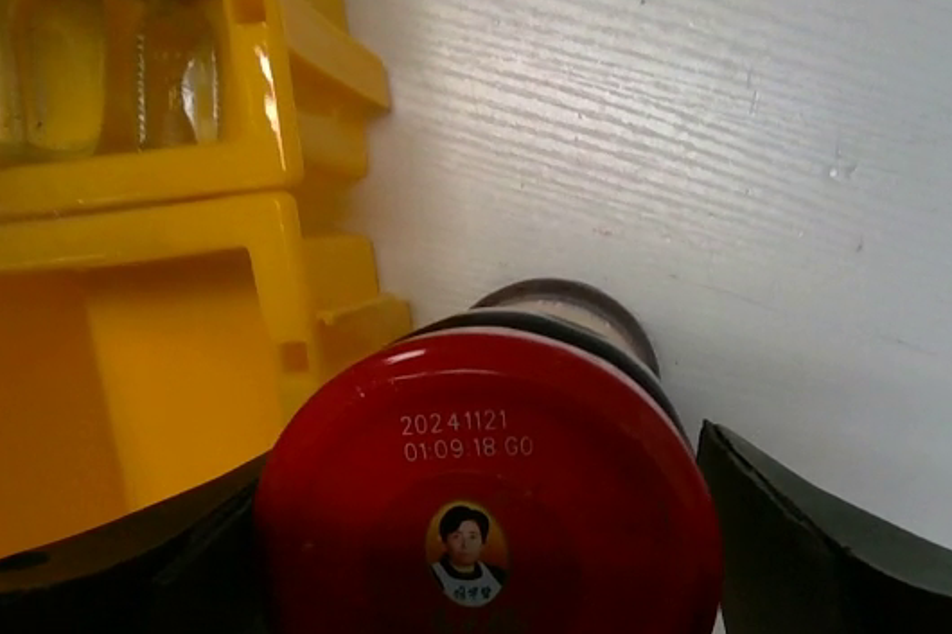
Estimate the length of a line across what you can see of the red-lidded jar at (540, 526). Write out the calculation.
True span ~ 6.3 cm
Endpoints: (275, 630), (694, 467)
Span in the image = sqrt((694 - 275)**2 + (630 - 467)**2) = 450 px
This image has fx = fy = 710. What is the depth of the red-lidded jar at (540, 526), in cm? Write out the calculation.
Depth = focal length * true span / span in the image = 710 * 6.3 / 450 = 9.9 cm
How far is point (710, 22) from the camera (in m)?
0.21
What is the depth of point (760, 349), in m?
0.22
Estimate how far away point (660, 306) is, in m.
0.22
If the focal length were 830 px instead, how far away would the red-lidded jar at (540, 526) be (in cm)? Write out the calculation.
Depth = focal length * true span / span in the image = 830 * 6.3 / 450 = 11.6 cm
